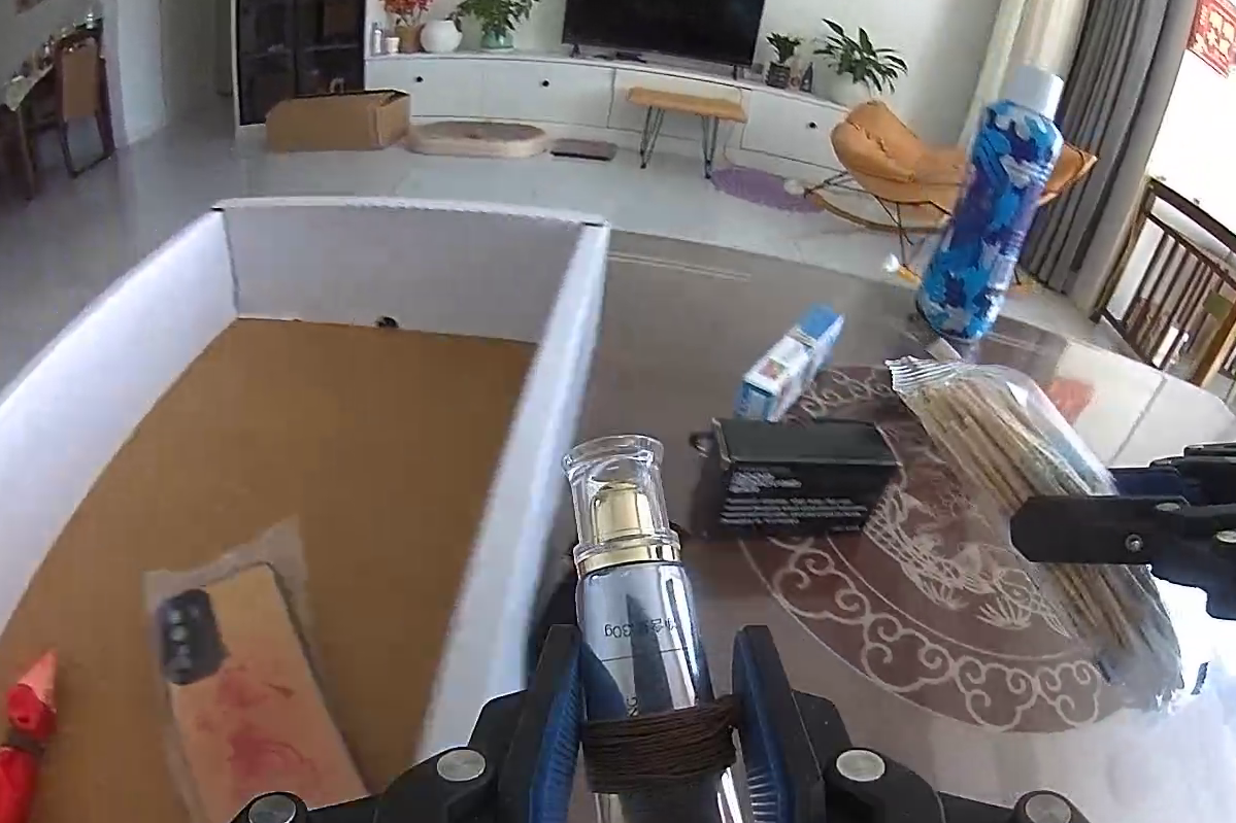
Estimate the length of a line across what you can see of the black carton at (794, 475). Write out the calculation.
Actual size ≈ 6.3 cm
Edges: (794, 421), (794, 533)
Size in the image = 533 − 421 = 112 px
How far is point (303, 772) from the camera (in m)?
0.210
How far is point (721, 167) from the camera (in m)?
2.588
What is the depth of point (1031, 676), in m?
0.309
